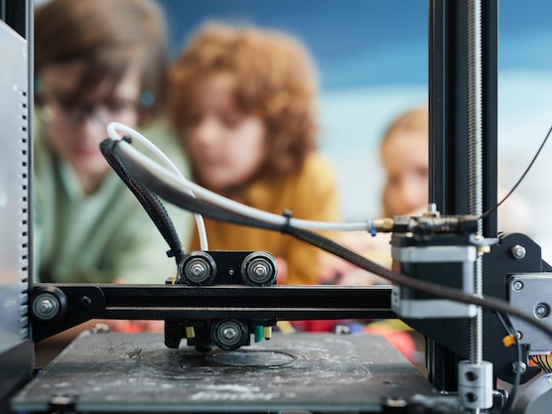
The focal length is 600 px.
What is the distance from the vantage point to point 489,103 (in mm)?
883

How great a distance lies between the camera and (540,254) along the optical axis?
867mm

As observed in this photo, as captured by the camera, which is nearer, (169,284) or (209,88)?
(169,284)

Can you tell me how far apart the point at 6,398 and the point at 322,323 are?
4.90ft

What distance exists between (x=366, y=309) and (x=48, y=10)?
8.01 ft

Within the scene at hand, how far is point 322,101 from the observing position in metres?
2.78

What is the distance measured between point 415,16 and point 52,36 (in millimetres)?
1666

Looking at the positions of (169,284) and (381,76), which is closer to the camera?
(169,284)

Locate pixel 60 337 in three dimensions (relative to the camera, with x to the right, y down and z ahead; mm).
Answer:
(-939, 566, 2626)

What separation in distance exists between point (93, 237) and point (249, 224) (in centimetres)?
215

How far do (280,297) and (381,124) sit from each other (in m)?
2.00

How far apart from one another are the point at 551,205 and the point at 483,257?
7.01 feet

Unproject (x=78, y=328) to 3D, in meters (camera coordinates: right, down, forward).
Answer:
(-0.82, 0.50, 2.51)

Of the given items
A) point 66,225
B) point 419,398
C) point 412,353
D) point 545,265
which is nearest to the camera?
point 419,398

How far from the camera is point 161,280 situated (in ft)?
8.83

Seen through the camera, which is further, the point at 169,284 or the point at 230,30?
the point at 230,30

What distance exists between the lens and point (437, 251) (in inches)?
29.5

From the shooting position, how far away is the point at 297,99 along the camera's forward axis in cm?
278

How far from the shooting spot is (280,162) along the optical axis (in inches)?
109

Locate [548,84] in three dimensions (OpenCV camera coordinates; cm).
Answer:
(124, -56, 273)

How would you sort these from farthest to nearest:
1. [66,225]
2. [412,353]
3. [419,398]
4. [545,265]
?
[66,225]
[412,353]
[545,265]
[419,398]

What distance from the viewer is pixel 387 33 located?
2.74m

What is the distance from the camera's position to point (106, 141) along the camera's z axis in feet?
2.67
